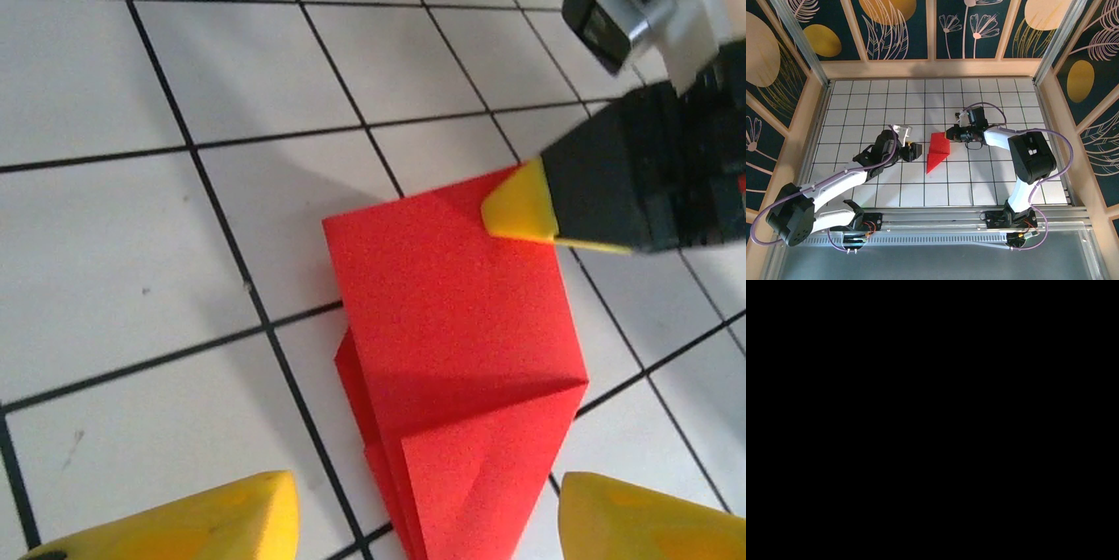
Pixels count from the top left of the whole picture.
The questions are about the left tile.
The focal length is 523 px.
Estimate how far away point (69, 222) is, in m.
0.22
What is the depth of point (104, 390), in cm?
19.7
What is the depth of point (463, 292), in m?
0.23
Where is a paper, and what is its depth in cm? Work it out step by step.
Location: (454, 330)
Endpoints: (415, 196), (513, 554)
Apparent span = sqrt((513 - 415)^2 + (554 - 196)^2) = 371 px
True span ≈ 15.9 cm
Distance = focal length * true span / apparent span = 523 * 15.9 / 371 = 22.4 cm
